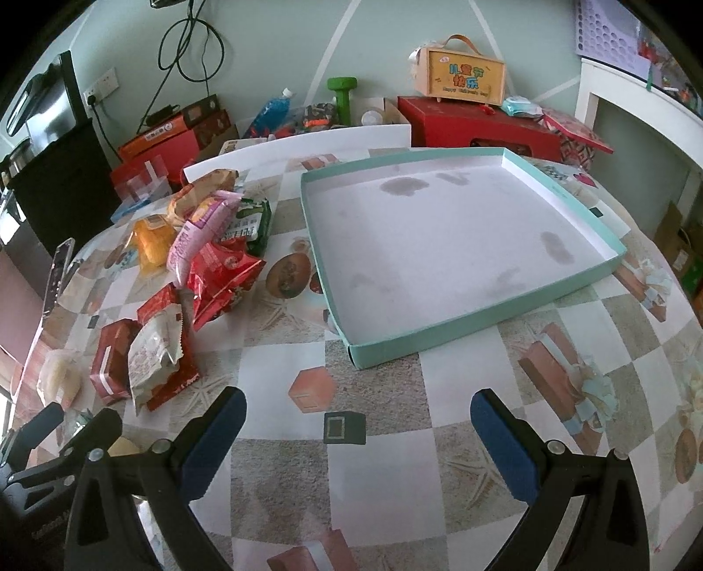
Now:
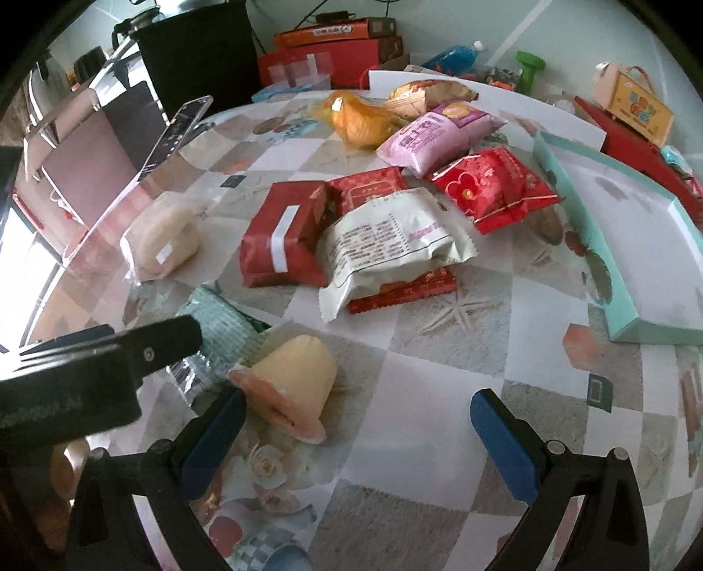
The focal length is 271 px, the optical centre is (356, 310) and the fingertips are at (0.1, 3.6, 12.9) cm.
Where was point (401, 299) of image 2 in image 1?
[173, 393]
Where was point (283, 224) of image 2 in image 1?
[104, 363]
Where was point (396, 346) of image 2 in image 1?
[172, 428]
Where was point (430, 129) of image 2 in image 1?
[182, 241]
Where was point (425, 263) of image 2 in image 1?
[163, 370]
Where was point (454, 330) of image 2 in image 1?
[200, 409]
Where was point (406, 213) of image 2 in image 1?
[150, 337]
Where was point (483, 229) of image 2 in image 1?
[197, 327]
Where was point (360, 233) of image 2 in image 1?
[134, 359]
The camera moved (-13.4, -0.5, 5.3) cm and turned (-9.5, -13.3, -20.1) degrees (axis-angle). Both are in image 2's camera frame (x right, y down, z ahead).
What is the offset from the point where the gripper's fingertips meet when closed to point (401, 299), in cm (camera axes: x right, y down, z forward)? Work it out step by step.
Same point in image 1: (173, 393)
Lens distortion: too large to triangulate
Depth ≈ 14.6 cm
Right of the camera = (x − centre x) × depth / focal length = (401 − 356) × 14.6 / 271 = 2.4 cm
Down from the camera = (y − centre y) × depth / focal length = (299 − 310) × 14.6 / 271 = -0.6 cm
Offset = (right, down, depth) − fingertips = (2.4, -0.6, 14.6) − (0.1, 3.6, 12.9) = (2.3, -4.2, 1.7) cm
Would closing now pinch that exact spot? no
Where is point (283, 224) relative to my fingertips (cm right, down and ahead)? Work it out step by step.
Same point in image 1: (104, 363)
Lens distortion: too large to triangulate
Depth ≈ 14.7 cm
Right of the camera ≈ -4.2 cm
Down from the camera ≈ -5.0 cm
Offset = (right, down, depth) − fingertips = (-4.2, -5.0, 14.7) − (0.1, 3.6, 12.9) = (-4.3, -8.6, 1.8) cm
Would closing now pinch that exact spot? no
